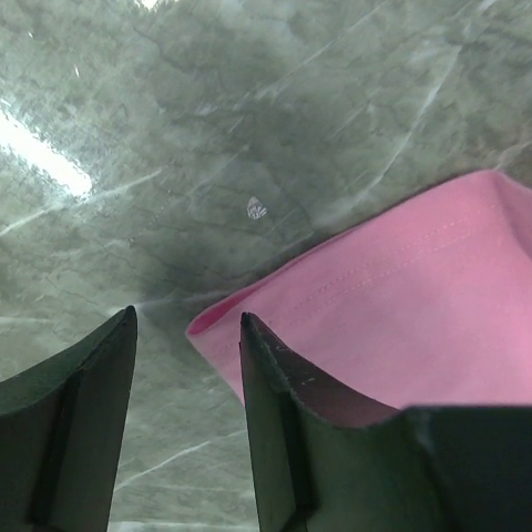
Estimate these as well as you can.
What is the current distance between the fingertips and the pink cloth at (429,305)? ~9 cm.
